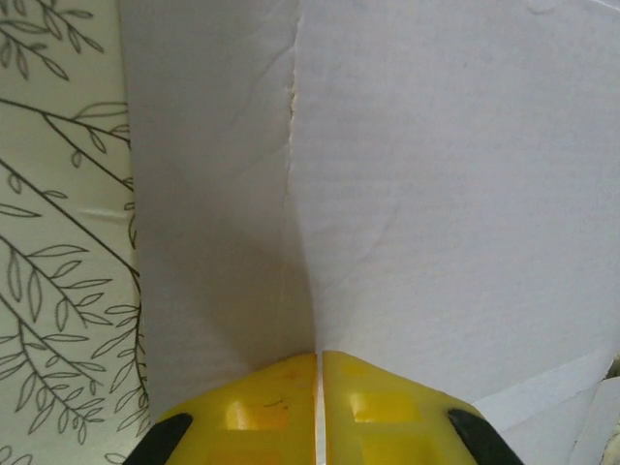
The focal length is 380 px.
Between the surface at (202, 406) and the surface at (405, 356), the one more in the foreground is the surface at (202, 406).
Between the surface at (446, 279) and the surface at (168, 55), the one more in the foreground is the surface at (168, 55).
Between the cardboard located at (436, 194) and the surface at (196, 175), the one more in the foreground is the surface at (196, 175).
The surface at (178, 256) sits 7.6 centimeters from the camera.
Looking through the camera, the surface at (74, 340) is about 7.1 centimeters away.
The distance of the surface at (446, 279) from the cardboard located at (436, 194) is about 3.1 centimeters.
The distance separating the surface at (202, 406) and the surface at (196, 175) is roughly 4.2 centimeters.
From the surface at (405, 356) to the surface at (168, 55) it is 10.8 centimeters.
